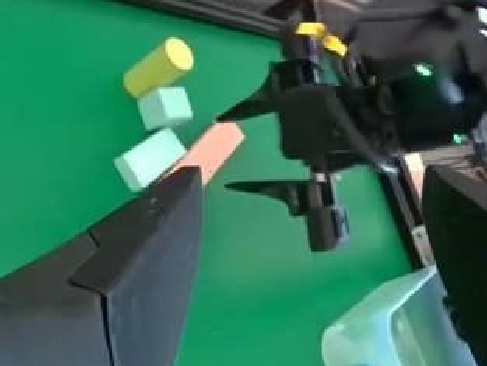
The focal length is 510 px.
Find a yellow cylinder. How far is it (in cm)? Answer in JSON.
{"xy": [165, 64], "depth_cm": 40.4}
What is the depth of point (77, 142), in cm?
37.4
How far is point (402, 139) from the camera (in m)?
0.343
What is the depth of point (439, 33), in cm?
29.7
